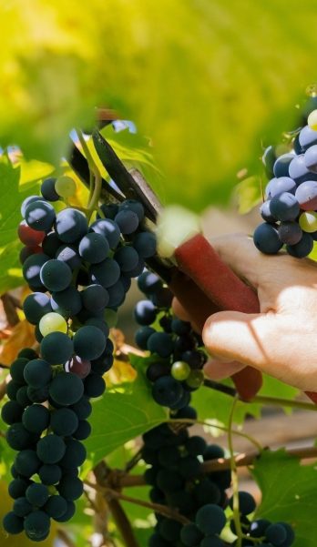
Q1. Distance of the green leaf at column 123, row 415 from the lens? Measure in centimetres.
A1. 63.4

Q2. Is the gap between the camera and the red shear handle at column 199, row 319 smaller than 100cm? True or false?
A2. True.

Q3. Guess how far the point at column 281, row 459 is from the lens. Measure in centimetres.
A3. 65.5

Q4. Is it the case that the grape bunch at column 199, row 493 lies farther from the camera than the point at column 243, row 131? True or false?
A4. True.

